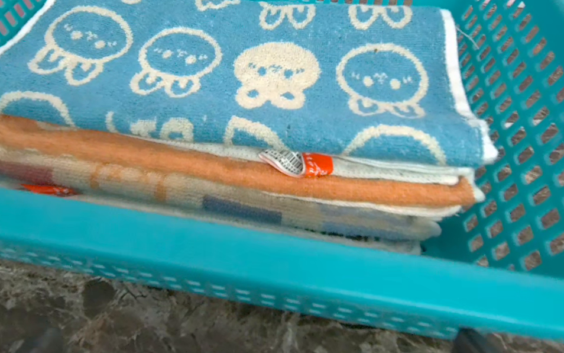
From the look of it, the teal basket at pixel <255, 260> is 99mm from the camera.
The point at <15, 308> sits deeper in the scene than the point at <162, 221>, by 89mm.
The estimated distance from the point at <32, 65> to the teal basket at pixel <255, 260> is 186mm.
Looking through the camera, the point at <149, 70> is about 224mm away.
